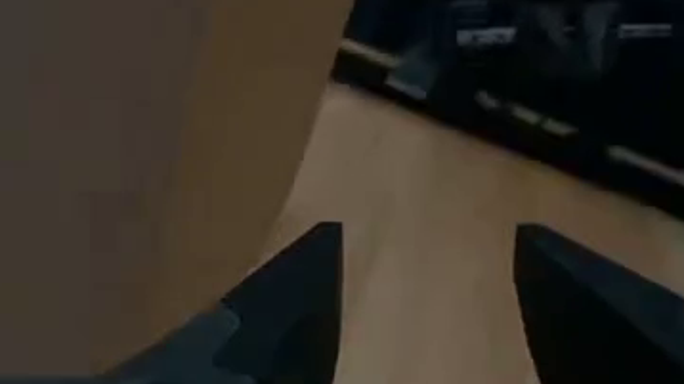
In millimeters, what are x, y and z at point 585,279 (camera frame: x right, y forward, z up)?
(32, 81, -11)

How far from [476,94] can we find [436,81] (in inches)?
1.99

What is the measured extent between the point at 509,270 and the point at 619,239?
7.06 inches

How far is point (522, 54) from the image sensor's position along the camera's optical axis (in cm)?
49.2

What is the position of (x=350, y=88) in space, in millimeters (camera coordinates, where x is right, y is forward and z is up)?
(10, 715, 121)

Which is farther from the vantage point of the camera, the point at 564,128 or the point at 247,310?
the point at 564,128

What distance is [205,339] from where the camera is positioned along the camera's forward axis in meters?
0.067

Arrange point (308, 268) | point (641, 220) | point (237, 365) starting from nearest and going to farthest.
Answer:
point (237, 365) → point (308, 268) → point (641, 220)

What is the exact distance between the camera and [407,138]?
0.648 meters

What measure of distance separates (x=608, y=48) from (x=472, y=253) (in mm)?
195

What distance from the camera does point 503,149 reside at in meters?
0.711

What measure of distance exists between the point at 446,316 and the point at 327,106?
30.5 centimetres

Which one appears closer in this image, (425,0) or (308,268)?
(308,268)

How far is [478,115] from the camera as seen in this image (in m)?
0.722

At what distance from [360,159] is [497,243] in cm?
14.5

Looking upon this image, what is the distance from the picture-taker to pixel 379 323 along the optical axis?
1.284 feet

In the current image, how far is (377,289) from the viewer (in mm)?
418

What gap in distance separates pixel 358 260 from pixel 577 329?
35.9 cm

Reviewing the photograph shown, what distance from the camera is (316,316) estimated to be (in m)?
0.080

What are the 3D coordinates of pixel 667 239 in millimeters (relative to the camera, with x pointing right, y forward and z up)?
(343, 640, -50)

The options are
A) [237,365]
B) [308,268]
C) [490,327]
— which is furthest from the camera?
[490,327]

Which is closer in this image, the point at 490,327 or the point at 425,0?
the point at 490,327

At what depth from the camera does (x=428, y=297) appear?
43.0 centimetres
